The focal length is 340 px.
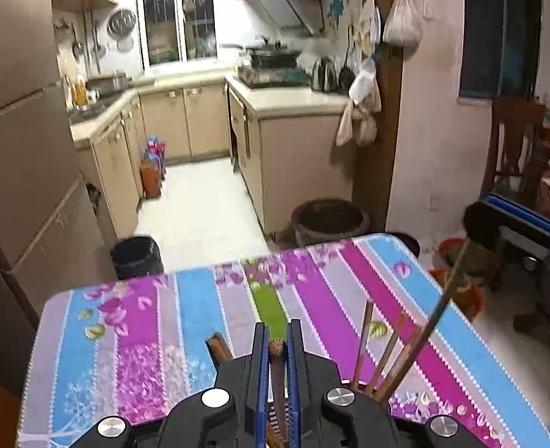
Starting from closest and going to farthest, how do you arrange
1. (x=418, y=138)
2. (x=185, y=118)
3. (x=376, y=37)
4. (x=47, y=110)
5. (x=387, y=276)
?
(x=387, y=276) < (x=47, y=110) < (x=376, y=37) < (x=418, y=138) < (x=185, y=118)

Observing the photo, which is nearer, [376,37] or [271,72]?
[376,37]

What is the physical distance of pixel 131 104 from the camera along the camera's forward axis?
2374 mm

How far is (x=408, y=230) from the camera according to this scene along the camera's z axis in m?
1.76

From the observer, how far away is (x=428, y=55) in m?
1.26

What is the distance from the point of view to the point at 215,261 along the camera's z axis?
1.91 m

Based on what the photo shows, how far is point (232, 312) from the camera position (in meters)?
0.57

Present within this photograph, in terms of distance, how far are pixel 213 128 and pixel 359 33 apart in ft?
6.24

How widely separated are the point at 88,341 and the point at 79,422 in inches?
6.39

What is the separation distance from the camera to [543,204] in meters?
0.88

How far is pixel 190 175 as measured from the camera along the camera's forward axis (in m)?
2.91

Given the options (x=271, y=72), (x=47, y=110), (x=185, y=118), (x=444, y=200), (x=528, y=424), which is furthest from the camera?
(x=185, y=118)

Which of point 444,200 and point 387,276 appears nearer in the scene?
point 387,276

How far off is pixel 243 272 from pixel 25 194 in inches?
24.79

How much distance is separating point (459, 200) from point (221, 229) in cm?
149.1

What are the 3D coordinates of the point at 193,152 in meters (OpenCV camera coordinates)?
(-0.770, -0.681, 3.087)

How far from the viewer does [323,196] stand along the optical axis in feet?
6.20

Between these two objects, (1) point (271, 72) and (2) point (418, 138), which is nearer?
(2) point (418, 138)

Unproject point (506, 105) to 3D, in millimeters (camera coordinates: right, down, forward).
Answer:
(1273, -672, 1466)

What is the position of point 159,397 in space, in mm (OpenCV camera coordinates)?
(-170, 251, 427)

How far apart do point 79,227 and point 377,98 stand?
51.90 inches

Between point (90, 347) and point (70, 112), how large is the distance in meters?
2.26

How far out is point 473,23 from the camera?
126.5 cm
